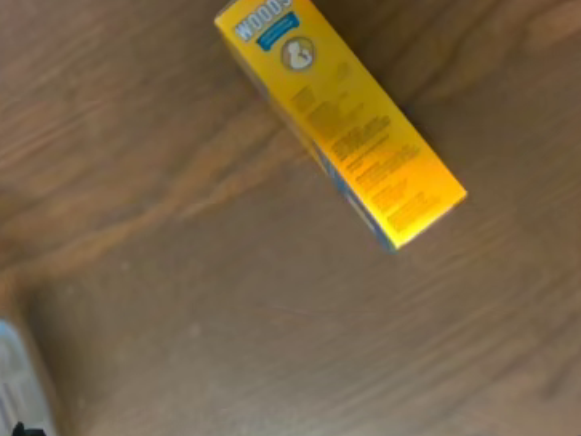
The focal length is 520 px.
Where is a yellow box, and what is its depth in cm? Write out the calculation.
Location: (364, 141)
Edge pixels: (301, 138), (373, 79)
Size in pixels = sqrt((373 - 301)^2 + (138 - 79)^2) = 93 px
True size: about 4.2 cm
Distance = focal length * true size / size in pixels = 520 * 4.2 / 93 = 23.5 cm
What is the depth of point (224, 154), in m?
0.303
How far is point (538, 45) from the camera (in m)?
0.291
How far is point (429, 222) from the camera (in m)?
0.237
